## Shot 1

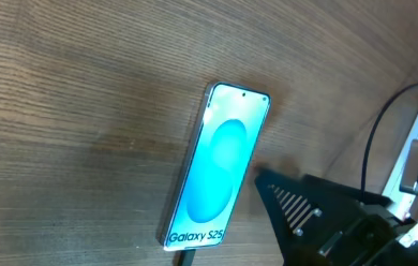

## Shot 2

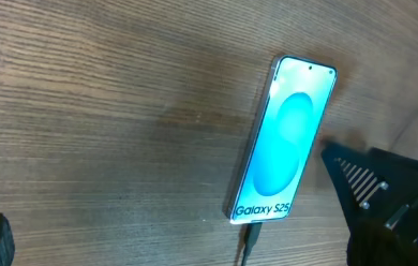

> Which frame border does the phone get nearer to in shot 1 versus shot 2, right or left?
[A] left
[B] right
A
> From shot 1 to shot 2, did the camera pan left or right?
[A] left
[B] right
A
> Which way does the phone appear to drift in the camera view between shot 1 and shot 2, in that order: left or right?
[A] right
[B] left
A
